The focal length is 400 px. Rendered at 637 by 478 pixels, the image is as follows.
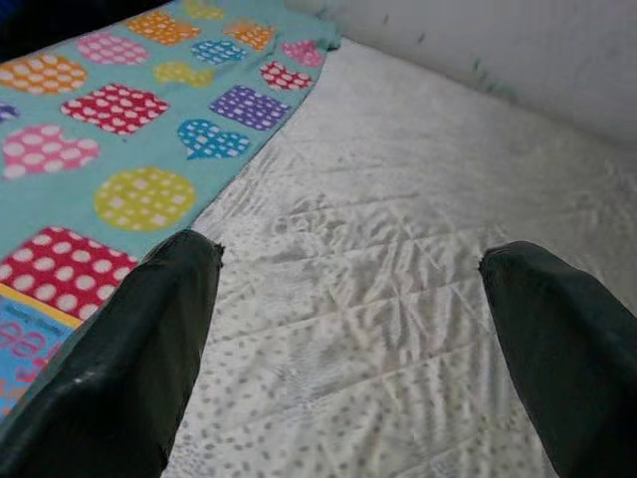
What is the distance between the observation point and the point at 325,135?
0.83m

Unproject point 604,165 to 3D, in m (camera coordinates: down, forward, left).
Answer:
(-0.186, 1.076, -0.759)

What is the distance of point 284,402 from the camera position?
431 millimetres

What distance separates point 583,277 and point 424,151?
85.0 cm

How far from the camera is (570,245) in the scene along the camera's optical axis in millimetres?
778

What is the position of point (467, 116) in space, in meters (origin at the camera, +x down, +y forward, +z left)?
(-0.317, 1.071, -0.393)

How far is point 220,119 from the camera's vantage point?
0.77 meters

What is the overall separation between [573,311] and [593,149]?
4.274 feet

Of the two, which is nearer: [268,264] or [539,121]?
[268,264]

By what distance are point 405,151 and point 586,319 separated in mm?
833

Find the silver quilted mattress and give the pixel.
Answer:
(398, 199)

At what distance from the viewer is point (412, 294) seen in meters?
0.58

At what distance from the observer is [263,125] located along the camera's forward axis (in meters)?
0.79

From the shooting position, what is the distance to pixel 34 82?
2.319 ft

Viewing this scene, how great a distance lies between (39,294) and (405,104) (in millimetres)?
878

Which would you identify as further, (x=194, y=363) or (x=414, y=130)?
(x=414, y=130)

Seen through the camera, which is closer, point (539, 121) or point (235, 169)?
point (235, 169)

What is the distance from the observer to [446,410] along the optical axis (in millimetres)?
470
